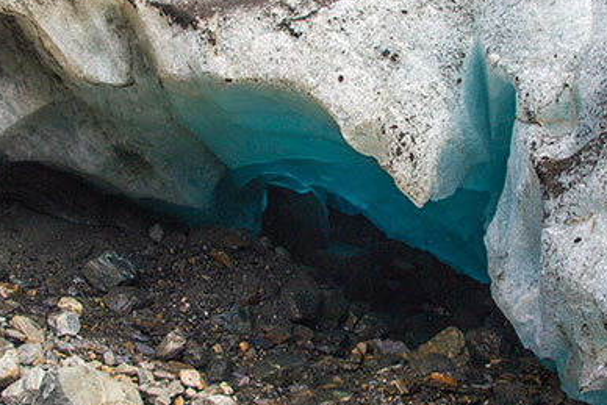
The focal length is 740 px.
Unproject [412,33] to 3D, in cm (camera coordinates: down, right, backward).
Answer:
(-84, 54, -359)

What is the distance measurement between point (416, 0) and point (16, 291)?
2727 mm

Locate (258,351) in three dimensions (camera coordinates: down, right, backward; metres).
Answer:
(0.86, -0.25, -4.30)

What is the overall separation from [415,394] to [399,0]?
2004mm

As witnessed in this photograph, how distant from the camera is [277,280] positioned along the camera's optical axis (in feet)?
15.8

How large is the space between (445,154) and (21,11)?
2.19m

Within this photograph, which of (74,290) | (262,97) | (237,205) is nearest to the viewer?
(262,97)

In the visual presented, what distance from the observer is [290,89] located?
357 centimetres

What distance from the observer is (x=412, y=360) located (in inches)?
160

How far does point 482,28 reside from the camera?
3.54 meters

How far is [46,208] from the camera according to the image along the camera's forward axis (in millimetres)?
4775

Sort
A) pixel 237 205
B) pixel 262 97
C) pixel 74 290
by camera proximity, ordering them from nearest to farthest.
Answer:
pixel 262 97 < pixel 74 290 < pixel 237 205

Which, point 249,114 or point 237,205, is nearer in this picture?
point 249,114

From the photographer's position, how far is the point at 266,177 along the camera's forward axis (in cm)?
537

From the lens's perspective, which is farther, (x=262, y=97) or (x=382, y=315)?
(x=382, y=315)

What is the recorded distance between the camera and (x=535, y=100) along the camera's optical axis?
10.3 ft

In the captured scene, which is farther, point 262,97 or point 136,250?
point 136,250

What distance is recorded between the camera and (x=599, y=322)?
2.49 meters

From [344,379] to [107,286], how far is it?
1544 mm

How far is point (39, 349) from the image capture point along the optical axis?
376 centimetres

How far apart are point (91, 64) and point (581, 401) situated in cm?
294

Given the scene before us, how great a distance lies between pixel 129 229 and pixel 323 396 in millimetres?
1856

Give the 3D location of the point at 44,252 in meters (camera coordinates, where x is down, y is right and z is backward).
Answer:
(0.30, -1.55, -4.57)
